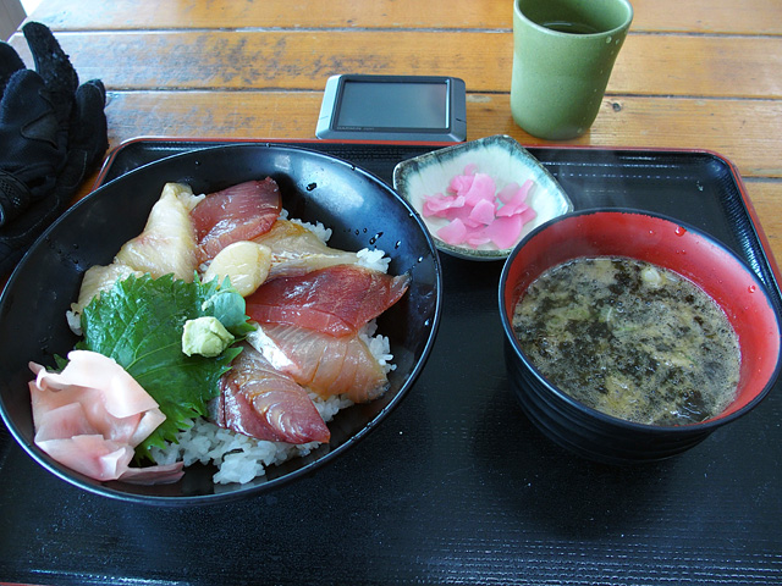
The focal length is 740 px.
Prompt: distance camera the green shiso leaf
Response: 12.8 in

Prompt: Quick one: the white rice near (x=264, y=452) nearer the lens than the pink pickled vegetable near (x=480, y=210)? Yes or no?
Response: Yes

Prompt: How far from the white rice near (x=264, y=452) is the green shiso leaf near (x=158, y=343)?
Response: 2.6 in

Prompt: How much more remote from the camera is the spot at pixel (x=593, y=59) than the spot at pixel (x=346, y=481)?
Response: 4.3 in

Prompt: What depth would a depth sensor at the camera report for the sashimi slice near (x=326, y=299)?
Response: 13.8 in

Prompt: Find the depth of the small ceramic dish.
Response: 17.5 in

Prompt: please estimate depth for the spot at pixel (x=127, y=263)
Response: 14.5 in

